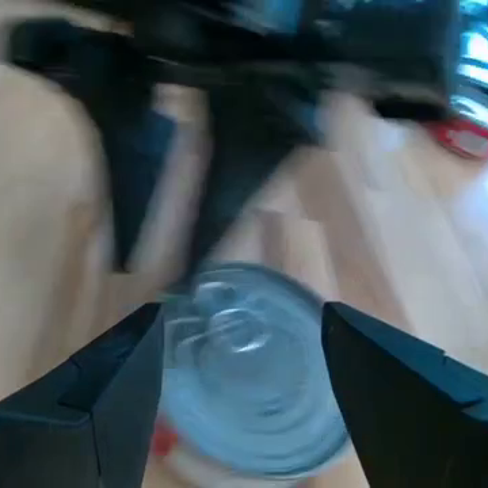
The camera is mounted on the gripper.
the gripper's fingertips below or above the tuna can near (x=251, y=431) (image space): above
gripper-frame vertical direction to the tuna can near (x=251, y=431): down
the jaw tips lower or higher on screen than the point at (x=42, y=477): higher
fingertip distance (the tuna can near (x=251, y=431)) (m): 0.07
